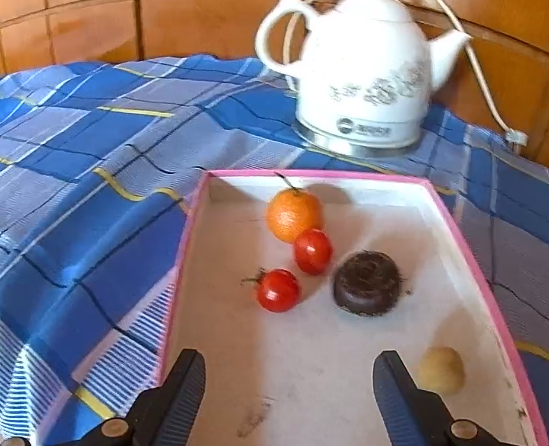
Farther one, the point at (428,272) or the point at (171,100)? Answer: point at (171,100)
How much distance separates the camera from the point at (525,53), in cm? Answer: 38.4
Can you tell me whether the point at (347,203) or the point at (276,397) is closer to the camera? Answer: point at (276,397)
Report the depth value at the point at (533,268). Measure in cm. Answer: 25.7
